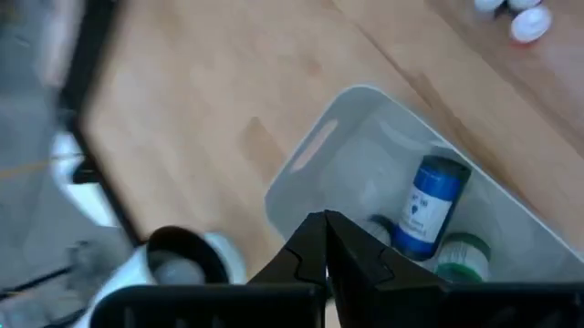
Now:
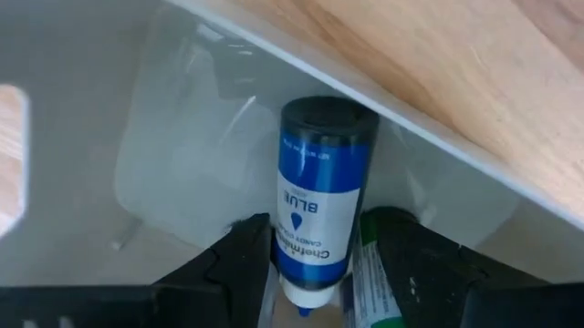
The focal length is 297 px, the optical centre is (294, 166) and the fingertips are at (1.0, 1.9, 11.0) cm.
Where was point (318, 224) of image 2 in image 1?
[425, 213]
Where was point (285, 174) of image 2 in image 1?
[416, 184]
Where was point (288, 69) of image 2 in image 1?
[431, 137]
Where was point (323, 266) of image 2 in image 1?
[422, 242]
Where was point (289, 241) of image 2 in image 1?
[407, 221]
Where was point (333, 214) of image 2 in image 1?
[434, 211]
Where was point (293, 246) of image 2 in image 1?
[408, 224]
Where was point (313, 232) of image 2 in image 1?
[421, 218]
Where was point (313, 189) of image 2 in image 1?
[428, 194]
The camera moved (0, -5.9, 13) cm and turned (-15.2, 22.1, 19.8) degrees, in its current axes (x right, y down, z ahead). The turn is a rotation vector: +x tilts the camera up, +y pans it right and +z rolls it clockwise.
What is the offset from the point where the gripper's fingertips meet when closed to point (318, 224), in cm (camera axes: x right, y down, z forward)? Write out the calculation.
In image 1: (425, 213)
Lens distortion: small
Without the rotation = (425, 213) rotated by (15.2, -22.1, -19.8) degrees = (299, 109)
Parallax in y = 109 - 224 = -115 px
Pixels from centre = 109 - 166 = -57 px
Depth = (focal length * move down - pixels from centre * move ahead) / parallax = (297 * (-5.9) - (-57) * 13) / (-115) = (-1752.3 - (-741)) / (-115) = -1011.3 / (-115) = 8.8 cm
Right of the camera = (x - centre x) * depth / focal length = (318 - 294) * 8.8 / 297 = 0.7 cm
Down from the camera = (y - centre y) * depth / focal length = (224 - 166) * 8.8 / 297 = 1.7 cm
Offset = (right, down, depth) - fingertips = (0.7, 1.7, 8.8) - (1.0, 1.9, 11.0) = (-0.3, -0.2, -2.2) cm
Between the fingers? yes
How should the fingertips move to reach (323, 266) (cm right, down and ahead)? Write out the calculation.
In image 1: (422, 242)
Lens distortion: small
Without the rotation = (422, 242) rotated by (15.2, -22.1, -19.8) degrees = (304, 135)
Parallax in y = 135 - 266 = -131 px
Pixels from centre = 135 - 166 = -31 px
Depth = (focal length * move down - pixels from centre * move ahead) / parallax = (297 * (-5.9) - (-31) * 13) / (-131) = (-1752.3 - (-403)) / (-131) = -1349.3 / (-131) = 10.3 cm
Right of the camera = (x - centre x) * depth / focal length = (323 - 294) * 10.3 / 297 = 1.0 cm
Down from the camera = (y - centre y) * depth / focal length = (266 - 166) * 10.3 / 297 = 3.5 cm
Offset = (right, down, depth) - fingertips = (1.0, 3.5, 10.3) - (1.0, 1.9, 11.0) = (0.0, 1.6, -0.7) cm
Between the fingers? maybe
